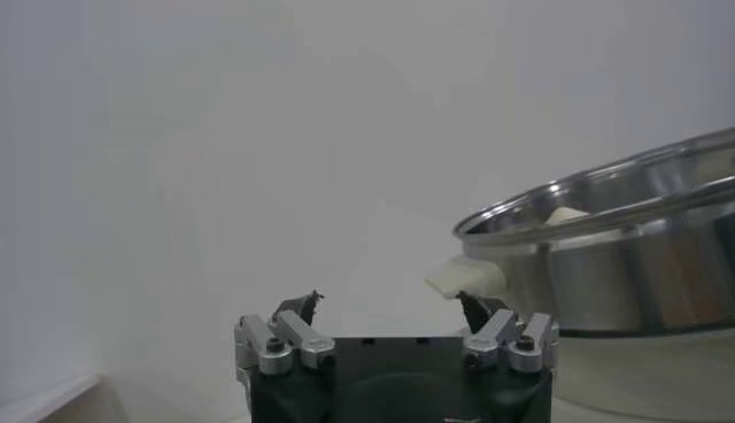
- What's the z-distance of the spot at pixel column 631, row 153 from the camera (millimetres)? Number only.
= 668
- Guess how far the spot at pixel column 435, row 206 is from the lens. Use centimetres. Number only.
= 66.0
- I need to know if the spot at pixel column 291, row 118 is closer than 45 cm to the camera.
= No.
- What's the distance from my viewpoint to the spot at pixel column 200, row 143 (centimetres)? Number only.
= 63.0
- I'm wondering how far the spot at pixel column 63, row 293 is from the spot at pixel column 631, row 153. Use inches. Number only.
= 39.8
